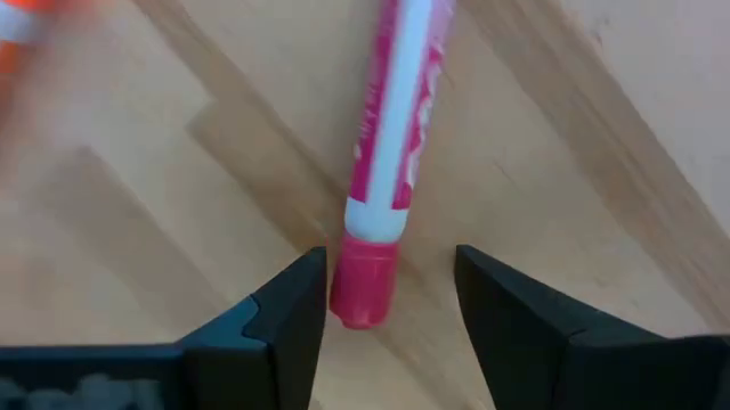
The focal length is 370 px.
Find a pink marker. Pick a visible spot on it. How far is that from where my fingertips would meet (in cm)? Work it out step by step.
Where the fingertips would meet: at (399, 266), depth ≈ 10.9 cm
Pink marker: at (394, 148), depth ≈ 9.2 cm
Forward = object depth − fingertip depth = 9.2 − 10.9 = -1.7 cm
Right of the fingertips ≈ -0.3 cm
Down from the fingertips ≈ -3.2 cm
Straight-line distance = √(forward² + right² + down²) = √((-1.7)² + (-0.3)² + (-3.2)²) = 3.6 cm
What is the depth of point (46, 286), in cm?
13.5
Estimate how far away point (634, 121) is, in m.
0.098
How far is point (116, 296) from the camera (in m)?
0.132
